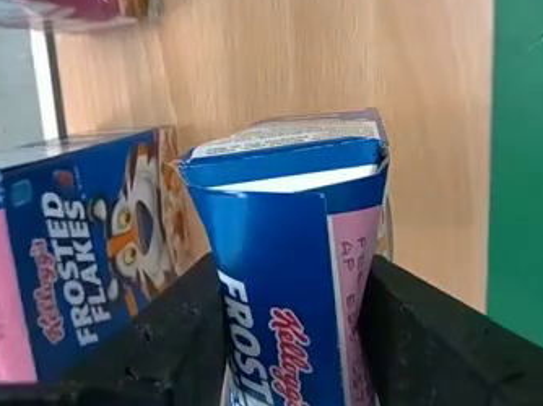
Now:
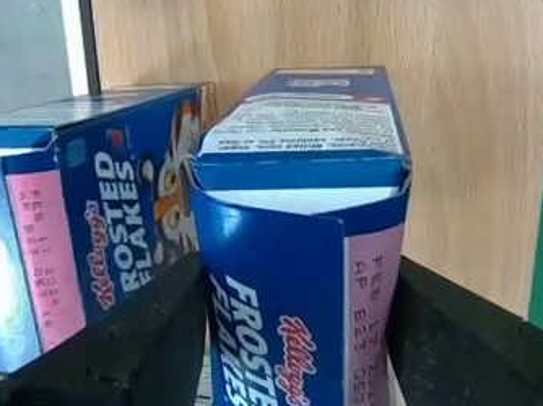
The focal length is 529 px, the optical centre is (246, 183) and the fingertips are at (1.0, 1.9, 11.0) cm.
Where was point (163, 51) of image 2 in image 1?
[125, 98]
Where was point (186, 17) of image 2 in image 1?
[144, 65]
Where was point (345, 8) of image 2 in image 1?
[291, 52]
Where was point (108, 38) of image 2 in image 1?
[72, 87]
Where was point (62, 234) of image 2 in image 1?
[7, 270]
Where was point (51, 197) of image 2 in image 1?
out of view
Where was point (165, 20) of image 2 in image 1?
[125, 69]
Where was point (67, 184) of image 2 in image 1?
[12, 222]
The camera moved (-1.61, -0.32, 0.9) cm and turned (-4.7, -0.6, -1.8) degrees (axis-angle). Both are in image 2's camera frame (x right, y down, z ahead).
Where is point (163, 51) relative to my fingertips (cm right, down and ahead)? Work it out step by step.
Match in image 1: (125, 98)
Lens distortion: small
Without the rotation = (125, 98) rotated by (4.7, 0.6, 1.8) degrees = (132, 49)
Shift in x = 132 - 163 = -31 px
Pixels from centre = 132 - 246 = -114 px
Depth = (focal length · move right - pixels from centre · move ahead) / shift = (529 · (-1.61) - (-114) · 0.9) / (-31) = (-851.69 - (-102.6)) / (-31) = -749.09 / (-31) = 24.2 cm
Right of the camera = (x - centre x) · depth / focal length = (163 - 246) · 24.2 / 529 = -3.8 cm
Down from the camera = (y - centre y) · depth / focal length = (51 - 183) · 24.2 / 529 = -6.0 cm
Offset = (right, down, depth) - fingertips = (-3.8, -6.0, 24.2) - (1.0, 1.9, 11.0) = (-4.8, -7.9, 13.2) cm
Between the fingers? no
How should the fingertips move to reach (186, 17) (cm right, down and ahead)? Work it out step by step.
Match in image 1: (144, 65)
Lens distortion: small
Without the rotation = (144, 65) rotated by (4.7, 0.6, 1.8) degrees = (152, 16)
Shift in x = 152 - 186 = -34 px
Pixels from centre = 152 - 246 = -94 px
Depth = (focal length · move right - pixels from centre · move ahead) / shift = (529 · (-1.61) - (-94) · 0.9) / (-34) = (-851.69 - (-84.6)) / (-34) = -767.09 / (-34) = 22.6 cm
Right of the camera = (x - centre x) · depth / focal length = (186 - 246) · 22.6 / 529 = -2.6 cm
Down from the camera = (y - centre y) · depth / focal length = (17 - 183) · 22.6 / 529 = -7.1 cm
Offset = (right, down, depth) - fingertips = (-2.6, -7.1, 22.6) - (1.0, 1.9, 11.0) = (-3.6, -9.0, 11.6) cm
Between the fingers? no
